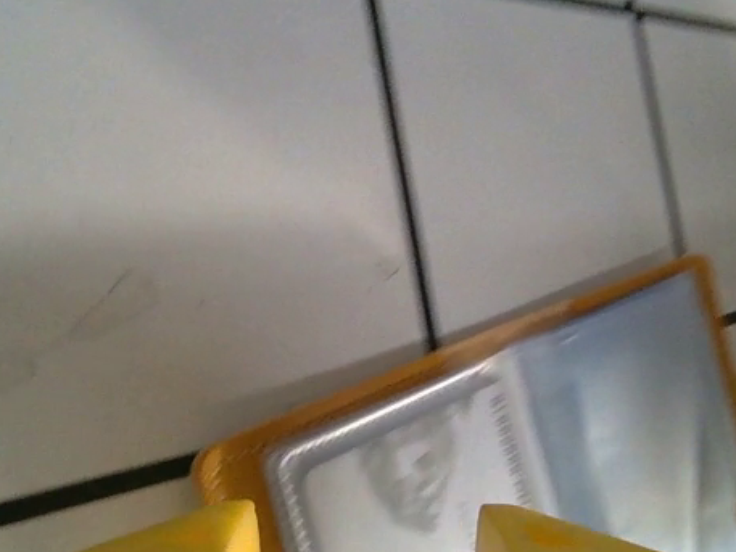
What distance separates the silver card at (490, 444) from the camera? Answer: 0.136m
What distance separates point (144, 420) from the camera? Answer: 0.107m
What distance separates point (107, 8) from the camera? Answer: 0.114m
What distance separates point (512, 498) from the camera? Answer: 0.137m
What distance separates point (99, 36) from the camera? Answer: 0.113m
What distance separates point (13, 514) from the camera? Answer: 0.095m
